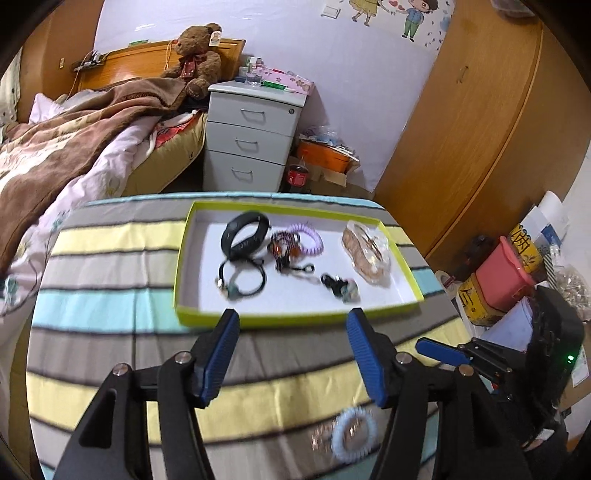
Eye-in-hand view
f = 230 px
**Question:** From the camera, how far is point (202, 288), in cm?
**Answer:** 21.6 centimetres

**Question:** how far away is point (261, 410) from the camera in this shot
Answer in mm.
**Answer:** 156 millimetres

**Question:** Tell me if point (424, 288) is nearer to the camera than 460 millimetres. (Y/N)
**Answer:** Y

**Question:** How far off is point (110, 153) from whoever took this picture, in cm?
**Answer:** 40.5 centimetres

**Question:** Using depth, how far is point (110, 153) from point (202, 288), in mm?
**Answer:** 518 millimetres

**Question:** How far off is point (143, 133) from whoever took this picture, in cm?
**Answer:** 55.6 centimetres

